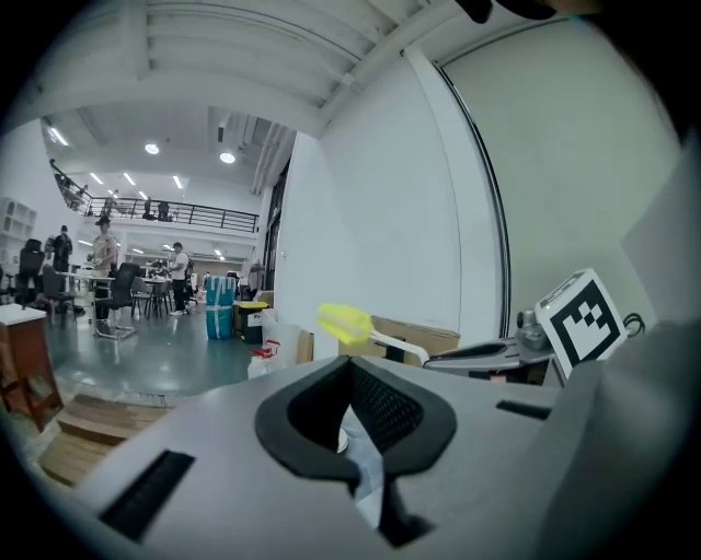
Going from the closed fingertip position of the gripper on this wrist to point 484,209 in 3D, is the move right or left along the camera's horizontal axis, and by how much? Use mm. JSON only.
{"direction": "right", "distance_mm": 367}

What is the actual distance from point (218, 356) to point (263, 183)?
21.666 feet

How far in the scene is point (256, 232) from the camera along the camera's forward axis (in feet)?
19.933

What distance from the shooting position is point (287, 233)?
2040 millimetres

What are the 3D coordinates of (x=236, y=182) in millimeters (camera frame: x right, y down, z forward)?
(-4589, -3891, 5406)

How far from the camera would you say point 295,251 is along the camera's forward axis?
5.573 ft

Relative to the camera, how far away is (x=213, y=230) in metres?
5.059

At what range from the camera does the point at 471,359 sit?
13.6cm

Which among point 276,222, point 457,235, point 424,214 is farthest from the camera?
point 276,222

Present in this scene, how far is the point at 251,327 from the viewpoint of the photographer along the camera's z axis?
2.087 m

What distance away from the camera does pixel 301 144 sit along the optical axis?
2236 mm

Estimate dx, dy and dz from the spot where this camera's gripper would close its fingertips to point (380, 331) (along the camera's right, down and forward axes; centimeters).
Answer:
(12.0, 16.6, 52.3)

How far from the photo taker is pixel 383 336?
21.2 cm

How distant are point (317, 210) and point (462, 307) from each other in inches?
50.19

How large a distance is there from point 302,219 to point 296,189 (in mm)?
734

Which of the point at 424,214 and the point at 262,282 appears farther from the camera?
the point at 262,282

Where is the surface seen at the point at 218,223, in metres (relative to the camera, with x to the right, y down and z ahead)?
(-4.957, -2.046, 5.169)

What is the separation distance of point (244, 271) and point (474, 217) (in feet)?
22.769

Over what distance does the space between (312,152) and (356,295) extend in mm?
1861

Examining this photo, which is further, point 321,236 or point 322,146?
point 322,146

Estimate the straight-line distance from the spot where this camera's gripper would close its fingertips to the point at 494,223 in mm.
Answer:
503

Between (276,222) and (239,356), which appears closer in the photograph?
(239,356)

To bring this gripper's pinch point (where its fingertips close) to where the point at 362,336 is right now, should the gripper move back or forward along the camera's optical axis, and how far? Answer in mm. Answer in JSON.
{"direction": "forward", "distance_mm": 107}

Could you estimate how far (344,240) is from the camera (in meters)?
0.946

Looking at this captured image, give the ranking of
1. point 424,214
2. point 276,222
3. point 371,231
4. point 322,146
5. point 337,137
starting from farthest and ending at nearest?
point 276,222 → point 322,146 → point 337,137 → point 371,231 → point 424,214

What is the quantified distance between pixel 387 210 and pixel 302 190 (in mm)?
1451

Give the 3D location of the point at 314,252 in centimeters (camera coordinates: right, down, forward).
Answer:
(-26.7, -19.9, 128.0)
